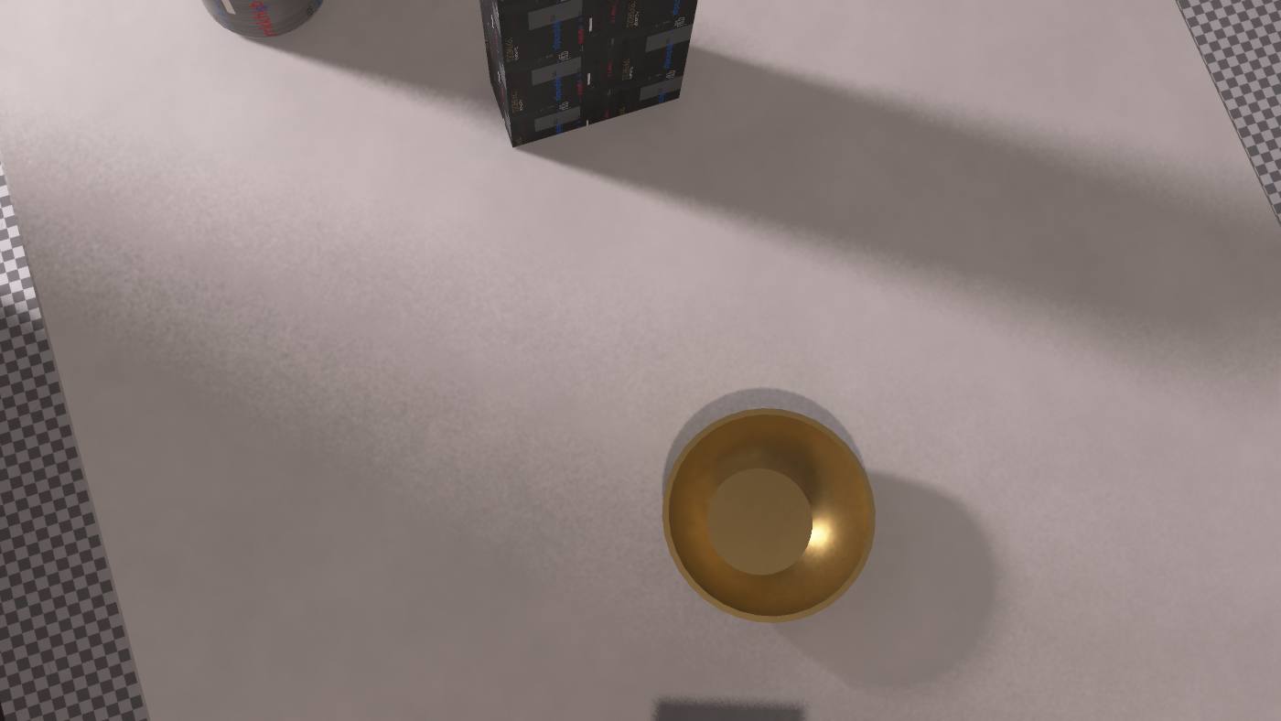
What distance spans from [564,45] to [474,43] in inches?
4.77

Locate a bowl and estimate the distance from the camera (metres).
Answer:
(769,515), 0.657 metres

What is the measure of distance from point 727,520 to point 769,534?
0.070 feet

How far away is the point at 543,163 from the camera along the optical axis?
69.5 centimetres

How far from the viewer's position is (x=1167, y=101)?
72.1cm

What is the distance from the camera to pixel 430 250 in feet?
2.24

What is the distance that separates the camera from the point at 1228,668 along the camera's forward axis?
65.5cm

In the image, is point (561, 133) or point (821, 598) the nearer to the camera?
point (821, 598)

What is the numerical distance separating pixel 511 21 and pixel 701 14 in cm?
18.1

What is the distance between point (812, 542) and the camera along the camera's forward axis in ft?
2.15

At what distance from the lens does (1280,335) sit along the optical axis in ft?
2.28

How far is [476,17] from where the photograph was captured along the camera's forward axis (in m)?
0.71

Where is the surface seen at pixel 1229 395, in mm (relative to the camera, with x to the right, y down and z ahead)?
(298, 18, 686)

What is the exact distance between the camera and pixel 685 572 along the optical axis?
2.024 feet

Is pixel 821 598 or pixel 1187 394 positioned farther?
pixel 1187 394

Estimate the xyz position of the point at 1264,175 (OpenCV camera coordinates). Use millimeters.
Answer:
(635, -189, 1384)

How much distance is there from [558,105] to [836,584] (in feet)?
0.87

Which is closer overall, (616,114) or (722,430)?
(722,430)
